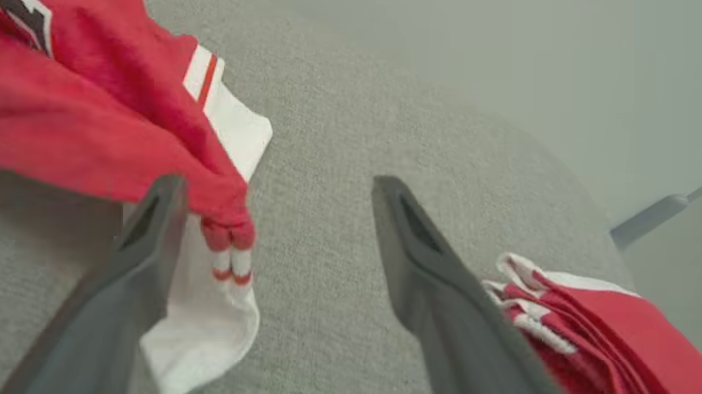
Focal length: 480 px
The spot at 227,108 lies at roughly 8.9 in from the camera.
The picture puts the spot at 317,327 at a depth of 7.4 in.
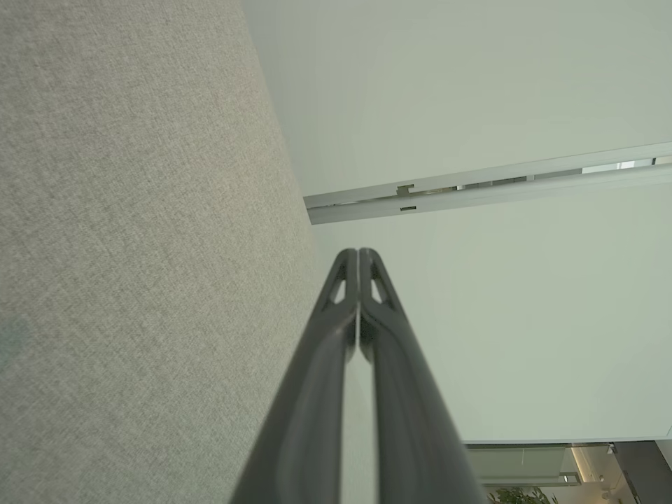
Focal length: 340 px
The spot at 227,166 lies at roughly 10.7 in from the camera.
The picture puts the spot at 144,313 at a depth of 7.3 in.
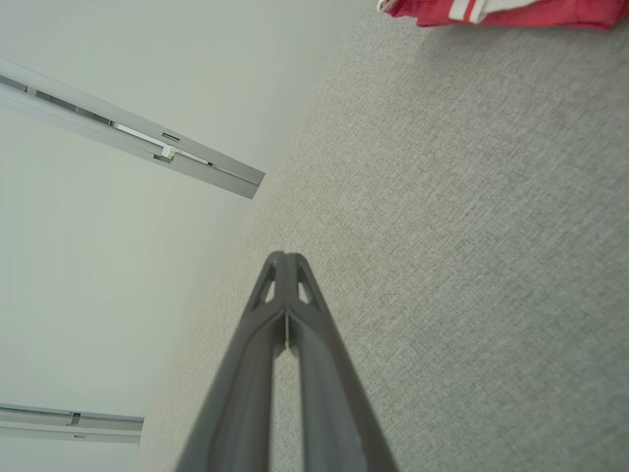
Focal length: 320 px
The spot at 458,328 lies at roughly 6.1 in from the camera.
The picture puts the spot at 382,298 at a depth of 7.8 in.
